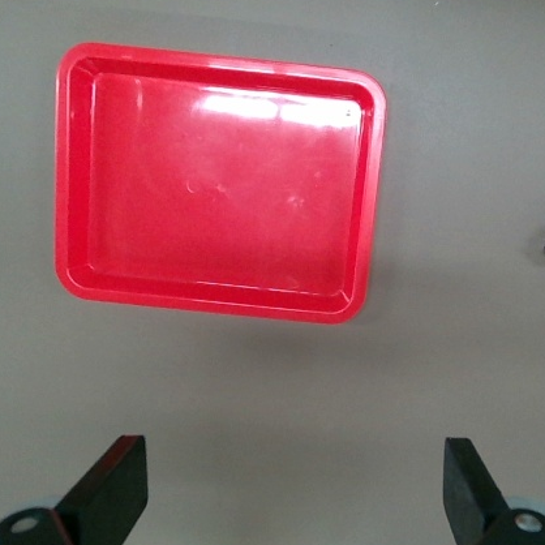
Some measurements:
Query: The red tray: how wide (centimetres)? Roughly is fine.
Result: ~33 centimeters
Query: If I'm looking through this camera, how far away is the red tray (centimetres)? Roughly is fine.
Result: ~55 centimeters
